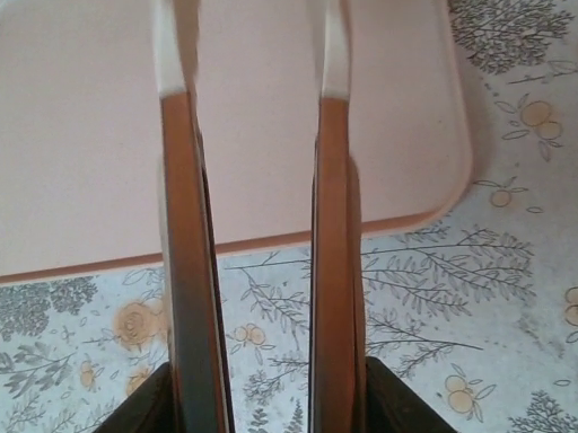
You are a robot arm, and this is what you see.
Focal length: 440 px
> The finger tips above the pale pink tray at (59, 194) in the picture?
no
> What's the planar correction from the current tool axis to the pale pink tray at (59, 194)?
left 152 mm / down 49 mm
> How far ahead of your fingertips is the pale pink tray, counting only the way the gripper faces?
230 mm
